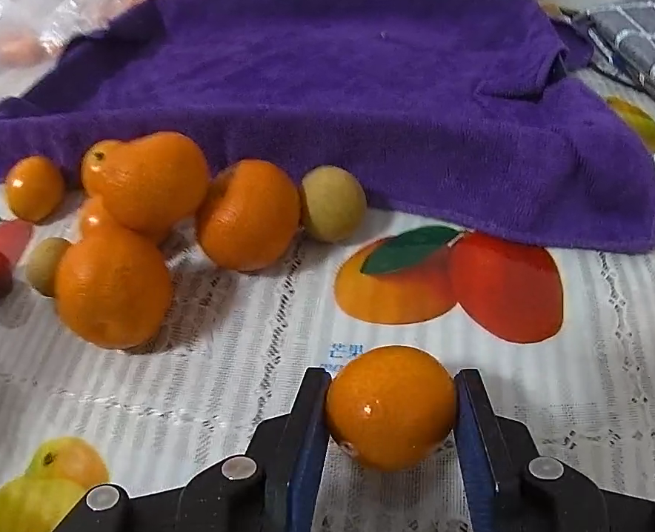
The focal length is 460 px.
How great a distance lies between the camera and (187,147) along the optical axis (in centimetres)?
14.6

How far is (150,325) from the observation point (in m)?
0.142

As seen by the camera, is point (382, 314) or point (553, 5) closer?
point (382, 314)

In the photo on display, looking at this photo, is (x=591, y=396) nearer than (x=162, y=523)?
No

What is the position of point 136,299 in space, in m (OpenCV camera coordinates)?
(-0.061, 0.011, 0.137)

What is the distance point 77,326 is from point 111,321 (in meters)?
0.014

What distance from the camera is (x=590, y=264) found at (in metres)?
0.156

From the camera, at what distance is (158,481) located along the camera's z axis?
12.1 centimetres

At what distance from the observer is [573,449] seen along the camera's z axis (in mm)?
113

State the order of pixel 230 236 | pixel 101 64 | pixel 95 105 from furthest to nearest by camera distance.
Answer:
pixel 101 64
pixel 95 105
pixel 230 236

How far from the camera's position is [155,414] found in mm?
137

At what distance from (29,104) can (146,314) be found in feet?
0.670

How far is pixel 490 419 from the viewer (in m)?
0.088

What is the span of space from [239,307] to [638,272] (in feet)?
0.510

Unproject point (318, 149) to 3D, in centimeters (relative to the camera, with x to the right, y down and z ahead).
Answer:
(-0.4, -4.7, 18.1)

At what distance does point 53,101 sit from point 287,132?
198 mm

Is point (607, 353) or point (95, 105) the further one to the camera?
point (95, 105)

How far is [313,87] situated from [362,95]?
0.103ft

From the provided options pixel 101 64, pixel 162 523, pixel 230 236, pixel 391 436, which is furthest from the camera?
pixel 101 64

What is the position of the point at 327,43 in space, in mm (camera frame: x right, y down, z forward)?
(-4, -155, 293)

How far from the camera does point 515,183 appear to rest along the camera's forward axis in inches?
6.26

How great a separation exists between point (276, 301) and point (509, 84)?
0.572 feet

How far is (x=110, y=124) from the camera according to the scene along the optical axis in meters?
0.195
